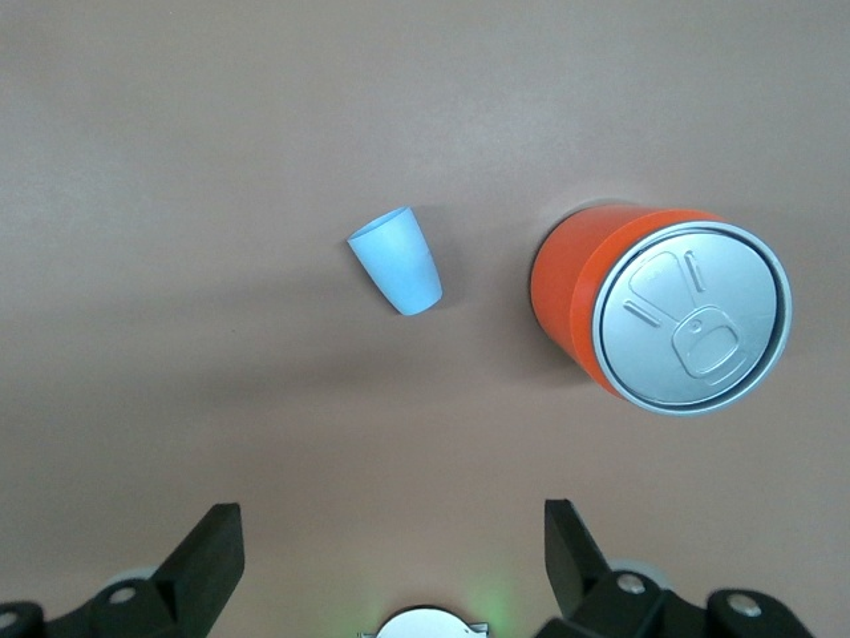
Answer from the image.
**Question:** If you traced a finger across the picture starting from its left side, would it hit the orange can at (666, 299) after the cup at (391, 246)? Answer in JSON.
**Answer:** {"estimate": "yes"}

**Question:** Consider two statements: the cup at (391, 246) is to the right of the orange can at (666, 299), and the cup at (391, 246) is to the left of the orange can at (666, 299). Which statement holds, the first claim or the second claim? Answer in JSON.
**Answer:** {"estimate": "the second claim"}

